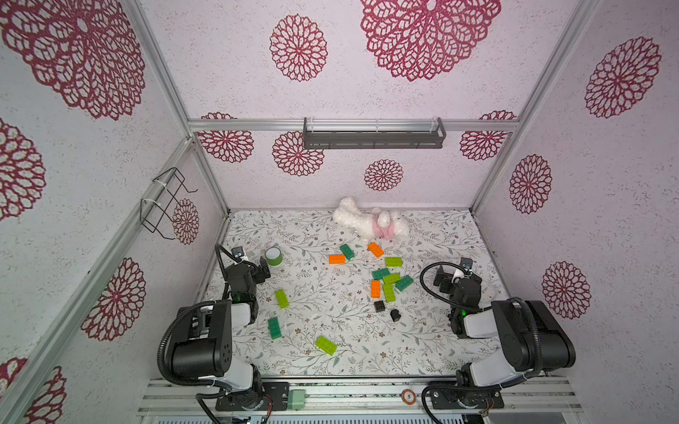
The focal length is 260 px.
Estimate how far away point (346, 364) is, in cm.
81.5
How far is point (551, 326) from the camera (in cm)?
48.5
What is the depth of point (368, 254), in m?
1.083
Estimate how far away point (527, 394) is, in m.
0.772
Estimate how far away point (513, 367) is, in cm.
47.9
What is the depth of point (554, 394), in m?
0.772
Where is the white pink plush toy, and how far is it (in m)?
(375, 224), 1.047 m
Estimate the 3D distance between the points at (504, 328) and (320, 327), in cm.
55.4
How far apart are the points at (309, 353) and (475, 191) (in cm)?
99.6
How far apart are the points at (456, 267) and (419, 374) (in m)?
0.342
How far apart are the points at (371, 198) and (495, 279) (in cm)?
61.0
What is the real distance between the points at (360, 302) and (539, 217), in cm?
67.9
